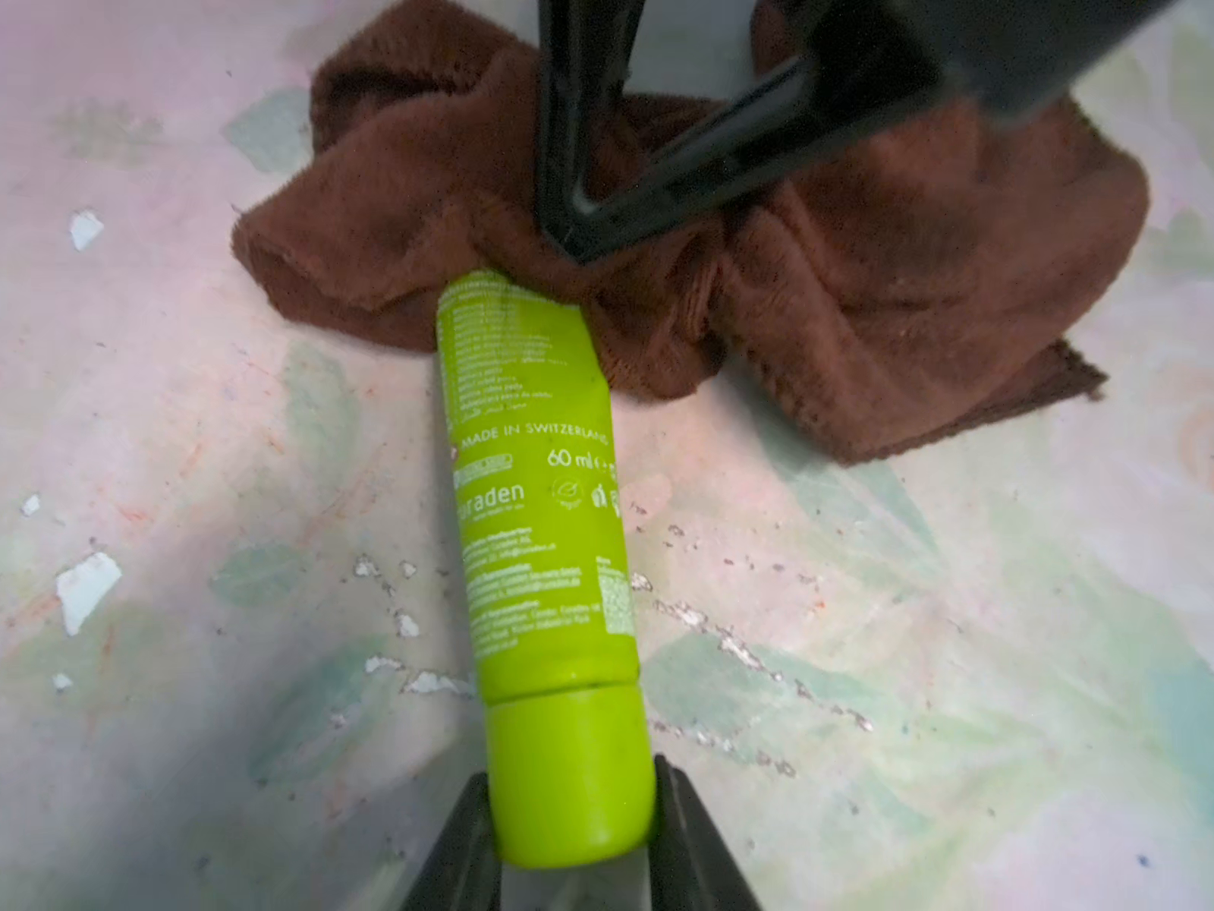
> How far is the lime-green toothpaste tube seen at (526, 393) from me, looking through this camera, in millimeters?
Roughly 96 mm.
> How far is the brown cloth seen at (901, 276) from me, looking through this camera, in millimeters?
Roughly 114 mm.
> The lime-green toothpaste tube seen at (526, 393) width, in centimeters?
roughly 2.9 cm
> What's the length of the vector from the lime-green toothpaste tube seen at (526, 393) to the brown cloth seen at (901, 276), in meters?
Straight line: 0.088 m.
